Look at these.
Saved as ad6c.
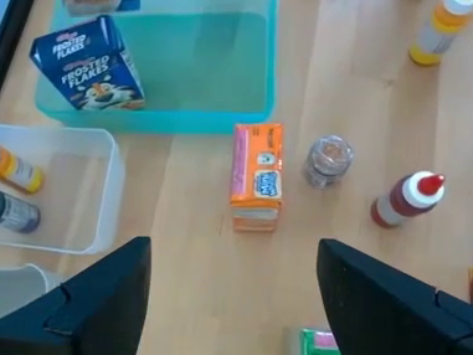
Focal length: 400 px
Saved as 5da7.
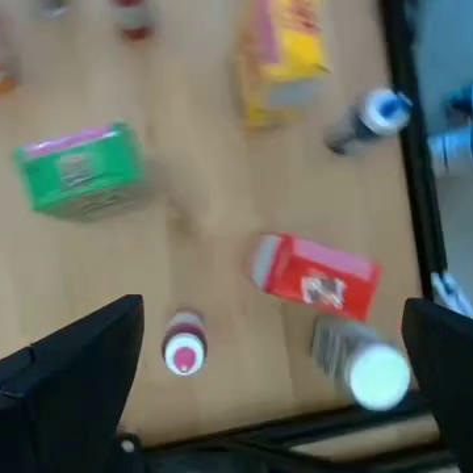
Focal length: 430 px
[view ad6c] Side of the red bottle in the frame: right.
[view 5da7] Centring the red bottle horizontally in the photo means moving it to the right.
